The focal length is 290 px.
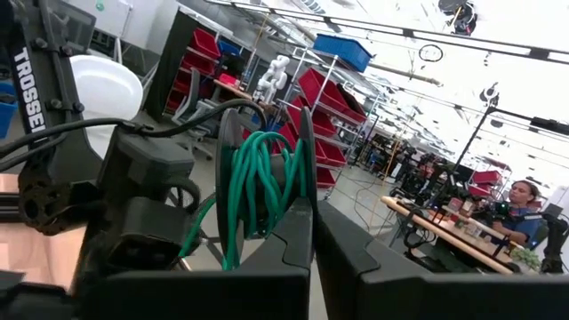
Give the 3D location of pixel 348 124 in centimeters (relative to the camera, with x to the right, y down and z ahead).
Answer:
(78.2, -46.8, 356.1)

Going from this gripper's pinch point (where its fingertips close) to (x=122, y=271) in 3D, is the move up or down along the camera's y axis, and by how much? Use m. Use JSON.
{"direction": "down", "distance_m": 0.062}

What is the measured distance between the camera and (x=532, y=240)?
1877 mm

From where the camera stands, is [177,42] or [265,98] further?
[177,42]

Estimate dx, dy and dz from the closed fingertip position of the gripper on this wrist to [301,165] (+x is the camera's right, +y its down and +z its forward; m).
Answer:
(-0.004, -0.017, 0.002)

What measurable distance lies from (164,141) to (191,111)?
3423 millimetres

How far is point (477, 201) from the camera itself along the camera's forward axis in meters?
2.017

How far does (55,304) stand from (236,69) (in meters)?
4.465

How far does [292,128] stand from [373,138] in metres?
2.769

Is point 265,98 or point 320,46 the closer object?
point 320,46

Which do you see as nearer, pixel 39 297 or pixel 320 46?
pixel 39 297

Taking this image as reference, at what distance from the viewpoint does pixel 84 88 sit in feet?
4.828

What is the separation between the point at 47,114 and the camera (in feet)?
0.928

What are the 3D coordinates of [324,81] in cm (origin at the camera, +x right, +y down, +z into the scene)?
(40.6, -83.5, 297.8)

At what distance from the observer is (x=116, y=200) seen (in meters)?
0.253

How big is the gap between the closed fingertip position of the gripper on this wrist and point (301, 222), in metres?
0.027

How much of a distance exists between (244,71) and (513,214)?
3.687m

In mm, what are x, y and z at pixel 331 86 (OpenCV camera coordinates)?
(499, -826, 3156)

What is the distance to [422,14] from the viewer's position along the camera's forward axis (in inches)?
146.96

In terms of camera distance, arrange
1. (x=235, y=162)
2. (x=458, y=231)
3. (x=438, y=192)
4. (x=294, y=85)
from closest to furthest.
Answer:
(x=235, y=162) → (x=458, y=231) → (x=438, y=192) → (x=294, y=85)

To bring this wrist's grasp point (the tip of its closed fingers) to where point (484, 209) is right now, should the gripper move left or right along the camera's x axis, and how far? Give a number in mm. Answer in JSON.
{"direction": "right", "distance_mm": 1387}

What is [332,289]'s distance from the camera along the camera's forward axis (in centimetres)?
7.7

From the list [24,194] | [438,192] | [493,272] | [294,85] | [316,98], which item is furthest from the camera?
[294,85]

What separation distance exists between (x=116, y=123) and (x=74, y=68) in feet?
5.012

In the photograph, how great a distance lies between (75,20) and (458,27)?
4.294m

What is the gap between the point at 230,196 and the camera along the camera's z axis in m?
0.111

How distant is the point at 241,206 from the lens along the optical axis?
4.51 inches
